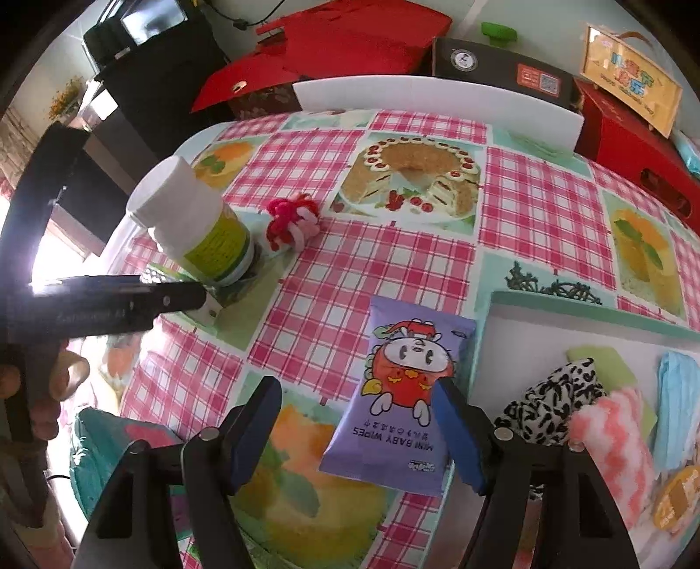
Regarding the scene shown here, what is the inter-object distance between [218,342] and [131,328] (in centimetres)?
8.6

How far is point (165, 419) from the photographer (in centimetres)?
16.2

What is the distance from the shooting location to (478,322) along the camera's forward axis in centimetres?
13.7

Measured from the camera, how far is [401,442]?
0.379ft

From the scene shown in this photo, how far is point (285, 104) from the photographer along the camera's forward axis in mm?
441

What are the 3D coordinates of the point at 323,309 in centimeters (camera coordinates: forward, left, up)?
(17.0, 2.0, 0.0)

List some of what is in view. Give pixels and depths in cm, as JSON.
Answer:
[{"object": "purple baby wipes pack", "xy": [400, 394], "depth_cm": 12.4}]

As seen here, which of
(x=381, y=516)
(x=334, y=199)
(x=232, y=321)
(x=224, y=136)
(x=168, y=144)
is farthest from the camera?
(x=168, y=144)

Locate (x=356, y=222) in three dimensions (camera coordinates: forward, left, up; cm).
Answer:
(19.2, -0.1, 6.4)

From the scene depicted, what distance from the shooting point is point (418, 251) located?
173 mm

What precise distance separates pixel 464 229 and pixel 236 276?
6.68 inches

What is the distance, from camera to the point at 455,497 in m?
0.107

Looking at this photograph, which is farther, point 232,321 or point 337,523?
point 232,321

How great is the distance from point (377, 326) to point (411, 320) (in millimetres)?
18

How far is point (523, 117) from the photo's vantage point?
0.211 meters

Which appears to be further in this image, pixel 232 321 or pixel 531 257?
pixel 232 321

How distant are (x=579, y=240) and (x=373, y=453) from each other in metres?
0.207

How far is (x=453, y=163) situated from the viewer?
19.6 centimetres
